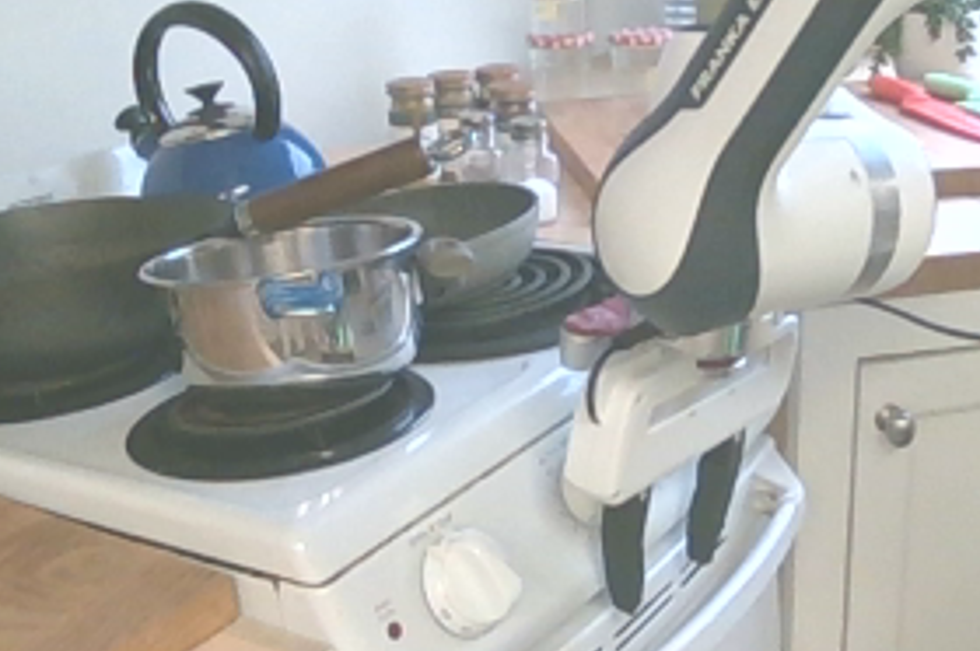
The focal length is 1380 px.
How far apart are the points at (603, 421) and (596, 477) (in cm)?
3.3
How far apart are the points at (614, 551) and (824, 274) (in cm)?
24.8
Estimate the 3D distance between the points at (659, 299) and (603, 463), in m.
0.144
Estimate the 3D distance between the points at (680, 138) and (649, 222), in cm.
4.0
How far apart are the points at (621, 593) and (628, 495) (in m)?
0.079
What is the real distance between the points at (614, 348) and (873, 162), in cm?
16.8
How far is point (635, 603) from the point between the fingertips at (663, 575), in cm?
4.9
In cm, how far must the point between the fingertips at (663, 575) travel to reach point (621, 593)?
5.0
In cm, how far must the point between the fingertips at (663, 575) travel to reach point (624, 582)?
5.4
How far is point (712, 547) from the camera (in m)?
0.906
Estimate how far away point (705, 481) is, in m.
0.894
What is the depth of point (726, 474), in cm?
88.6
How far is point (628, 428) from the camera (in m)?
0.753
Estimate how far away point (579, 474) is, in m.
0.768
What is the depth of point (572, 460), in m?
0.768
